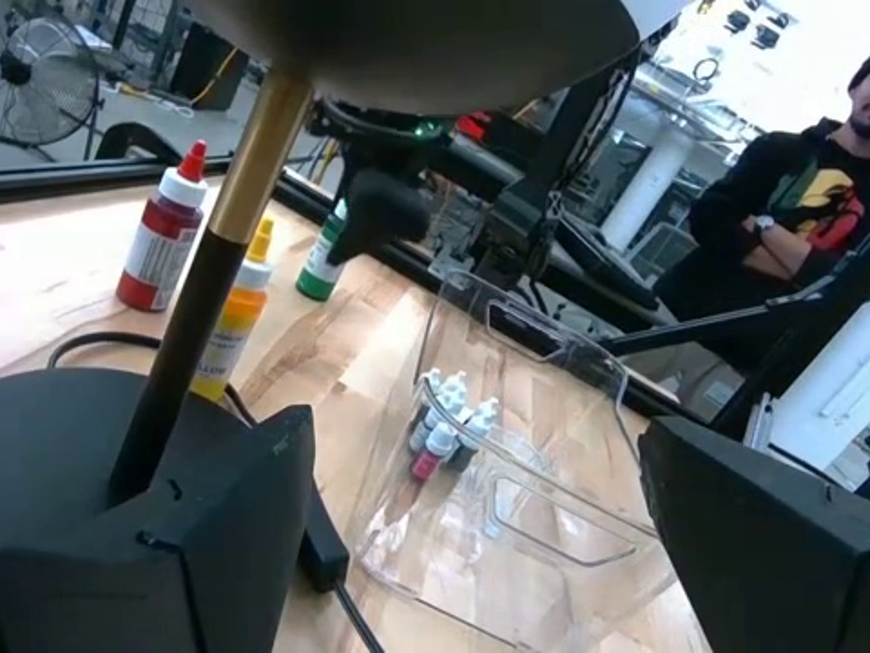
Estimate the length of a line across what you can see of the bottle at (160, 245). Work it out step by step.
True span ≈ 12.7 cm
Edge pixels: (136, 309), (202, 140)
Apparent span = √((202 - 136)² + (309 - 140)²) = 181 px
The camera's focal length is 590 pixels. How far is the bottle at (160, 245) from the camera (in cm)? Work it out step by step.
Depth = focal length · true span / apparent span = 590 · 12.7 / 181 = 41.4 cm
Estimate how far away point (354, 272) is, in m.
0.682
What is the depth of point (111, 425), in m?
0.264
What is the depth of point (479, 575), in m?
0.327
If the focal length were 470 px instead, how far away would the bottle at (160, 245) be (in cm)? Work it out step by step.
Depth = focal length · true span / apparent span = 470 · 12.7 / 181 = 33.0 cm
